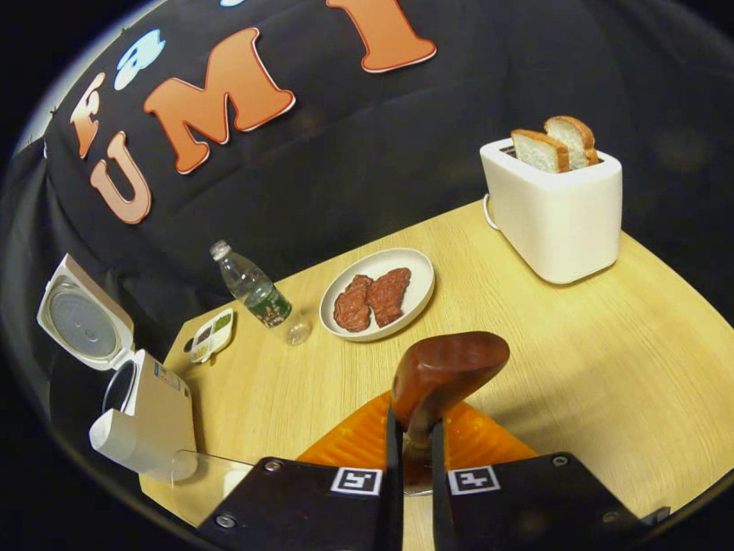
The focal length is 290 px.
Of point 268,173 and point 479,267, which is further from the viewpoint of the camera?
point 268,173

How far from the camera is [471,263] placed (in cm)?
42.1

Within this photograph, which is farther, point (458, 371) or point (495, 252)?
point (495, 252)

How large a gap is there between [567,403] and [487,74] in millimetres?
653

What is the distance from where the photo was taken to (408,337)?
1.218 ft

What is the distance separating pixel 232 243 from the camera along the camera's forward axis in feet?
2.405

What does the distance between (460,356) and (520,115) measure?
0.649 meters

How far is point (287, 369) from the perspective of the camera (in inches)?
17.03

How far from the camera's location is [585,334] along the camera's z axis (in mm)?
232

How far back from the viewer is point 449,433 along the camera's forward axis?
93mm

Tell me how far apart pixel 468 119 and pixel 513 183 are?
0.337 m

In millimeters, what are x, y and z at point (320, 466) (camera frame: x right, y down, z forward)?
(-17, 67, 70)

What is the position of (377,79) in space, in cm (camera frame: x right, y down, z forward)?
(0.3, -44.2, 44.8)

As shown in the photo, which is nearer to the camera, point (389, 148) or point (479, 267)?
point (479, 267)

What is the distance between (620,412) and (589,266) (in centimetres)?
19.5

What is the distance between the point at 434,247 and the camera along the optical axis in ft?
1.646

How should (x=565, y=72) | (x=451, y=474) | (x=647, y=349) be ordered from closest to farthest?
1. (x=451, y=474)
2. (x=647, y=349)
3. (x=565, y=72)

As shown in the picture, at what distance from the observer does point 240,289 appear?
0.405 meters

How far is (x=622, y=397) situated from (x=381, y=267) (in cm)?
43.1

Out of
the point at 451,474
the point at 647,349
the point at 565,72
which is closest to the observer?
the point at 451,474

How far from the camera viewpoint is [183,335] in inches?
30.70

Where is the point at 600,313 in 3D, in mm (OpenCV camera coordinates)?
(253, 51, 237)

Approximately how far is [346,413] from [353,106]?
23.80 inches
